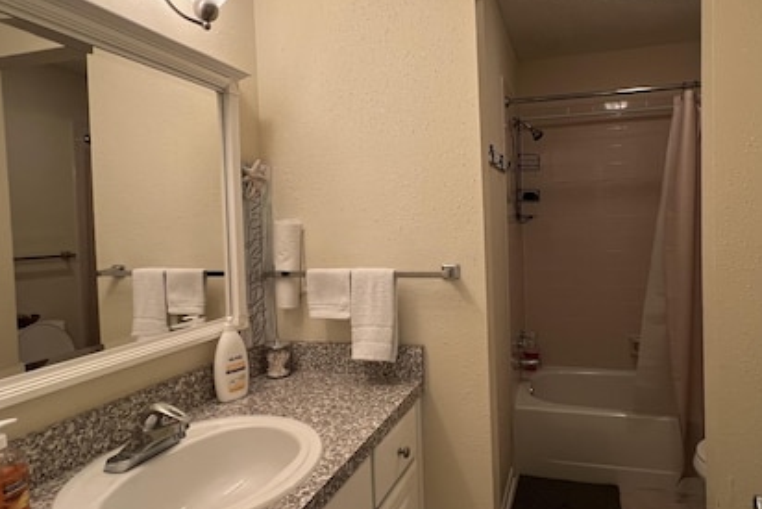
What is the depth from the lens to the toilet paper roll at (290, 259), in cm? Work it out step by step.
Opposite edges: (287, 219), (287, 310)
Physical size parallel to the image plane ≈ 29.6 cm
Size in the image = 310 - 219 = 91 px
Focal length ≈ 440 px
Depth = focal length * physical size / size in the image = 440 * 29.6 / 91 = 143.1 cm
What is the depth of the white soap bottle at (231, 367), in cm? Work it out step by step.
Opposite edges: (230, 323), (230, 402)
Physical size parallel to the image plane ≈ 22.5 cm
Size in the image = 402 - 323 = 79 px
Depth = focal length * physical size / size in the image = 440 * 22.5 / 79 = 125.3 cm
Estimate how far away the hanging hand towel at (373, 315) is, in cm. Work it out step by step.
Opposite edges: (374, 268), (373, 362)
Physical size parallel to the image plane ≈ 28.6 cm
Size in the image = sqrt((374 - 373)^2 + (362 - 268)^2) = 94 px
Depth = focal length * physical size / size in the image = 440 * 28.6 / 94 = 133.9 cm
